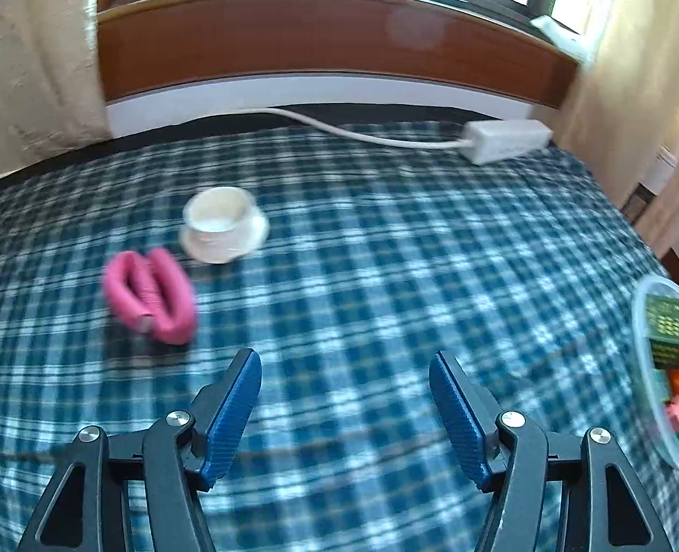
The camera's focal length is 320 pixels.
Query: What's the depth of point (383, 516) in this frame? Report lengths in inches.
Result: roughly 5.0 in
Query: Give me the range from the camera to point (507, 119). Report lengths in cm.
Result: roughly 45.3 cm
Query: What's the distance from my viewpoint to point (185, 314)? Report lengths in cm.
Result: roughly 16.5 cm
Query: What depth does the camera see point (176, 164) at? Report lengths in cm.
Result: roughly 27.8 cm
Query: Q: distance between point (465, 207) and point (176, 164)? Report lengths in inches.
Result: roughly 11.1 in
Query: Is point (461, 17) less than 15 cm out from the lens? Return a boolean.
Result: false
